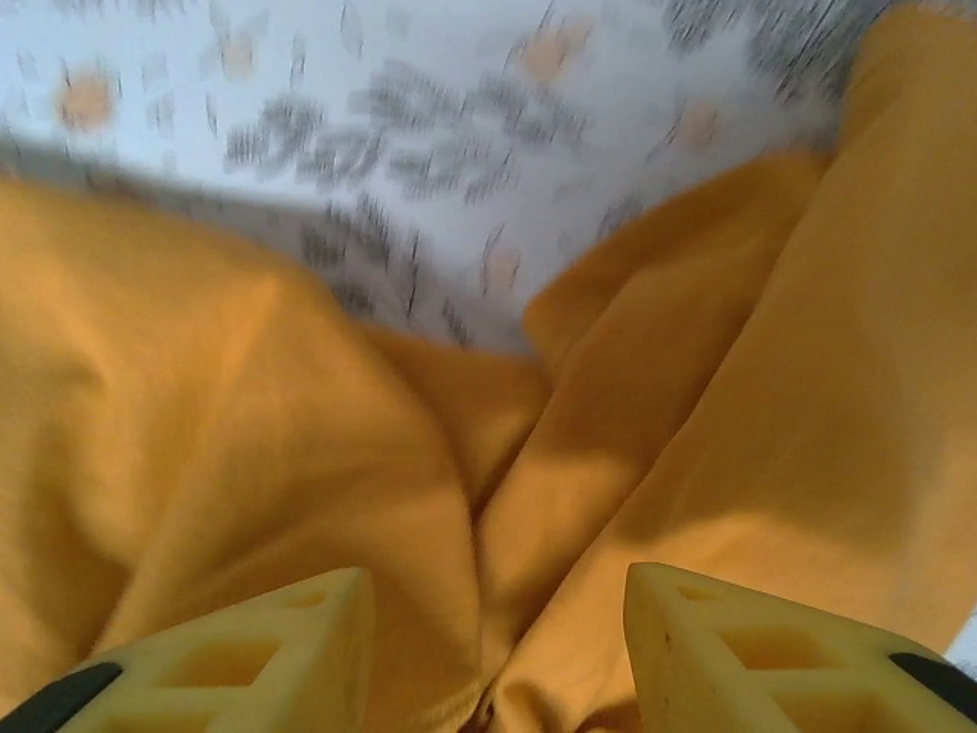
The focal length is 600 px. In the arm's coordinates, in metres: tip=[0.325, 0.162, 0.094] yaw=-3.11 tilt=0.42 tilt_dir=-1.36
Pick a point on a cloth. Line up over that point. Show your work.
Cloth: pixel (741, 405)
Spot straight below the gripper: (514, 507)
Error right in the image ≈ 0.050 m
Error up in the image ≈ 0.025 m
Image right, in the arm's axes = (cos(yaw), sin(yaw)) = (cos(-3.11), sin(-3.11)) = (-1.000, -0.032)
Image up, in the arm's axes = (-sin(yaw), cos(yaw)) = (0.032, -1.000)
Move = error right * image right + error up * image up = 0.050 * (-1.000, -0.032) + 0.025 * (0.032, -1.000) = (-0.049, -0.027) m
New position = tip + move = (0.325, 0.162) + (-0.049, -0.027) = (0.276, 0.135) m
Distance to move = sqrt((-0.049)^2 + (-0.027)^2) = 0.056 m
Lined up to begin with (within 0.02 m)? 0.056 >= 0.02, so no
